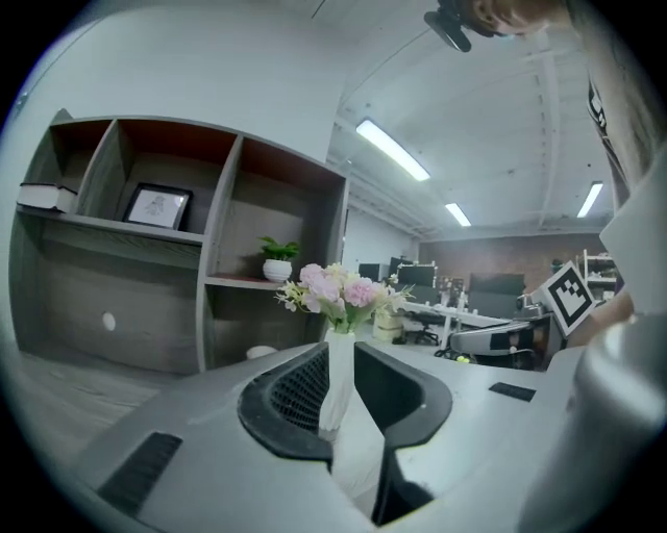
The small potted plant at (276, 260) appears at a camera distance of 320 millimetres.
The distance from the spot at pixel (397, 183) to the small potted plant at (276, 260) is 2993 millimetres.
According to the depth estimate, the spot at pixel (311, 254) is 452 millimetres from the camera.
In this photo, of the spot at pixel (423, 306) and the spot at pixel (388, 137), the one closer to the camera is the spot at pixel (388, 137).
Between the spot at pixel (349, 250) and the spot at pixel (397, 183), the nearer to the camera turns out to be the spot at pixel (397, 183).
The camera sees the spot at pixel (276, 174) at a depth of 362 millimetres.
